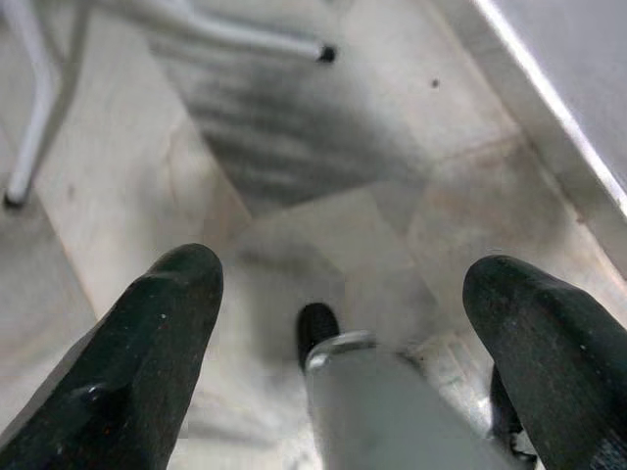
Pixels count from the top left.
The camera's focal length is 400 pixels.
- Depth of the surface at x=520, y=235 from the viewer (inches)? Just the number.
= 26.0
- Answer this for the image: the surface at x=264, y=422 closer to the camera than the surface at x=216, y=288? Reply YES or NO.
= NO
- quick check: the surface at x=38, y=248 or the surface at x=492, y=266 closer to cam?
= surface at x=492, y=266
- Camera-to-surface at x=57, y=293 range (inches)? Just the number.
= 26.2
- Checking: how far is the surface at x=409, y=164 from my camera right now (inches)? Just the number.
= 26.8
- How far from the surface at x=38, y=248 is the surface at x=409, y=164 (inches)? Just the number.
= 25.6
- For the log: distance between the surface at x=216, y=288 and the surface at x=520, y=235 (inches)? Just the number.
= 26.4
